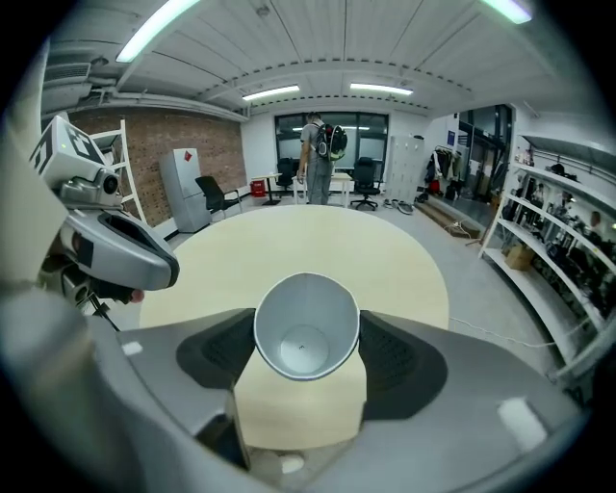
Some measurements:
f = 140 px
Camera-to-point at <403, 212> range in metres? Digits only. Answer: 3.003
How far back from the lens is the point at <386, 245> in metres? Digits only. Answer: 0.497
Would you say the point at <221, 224> sits under 1m away from the camera? Answer yes or no. Answer: yes
In this picture, how far from the camera is the point at <341, 220> in metres? Digits only. Answer: 0.713
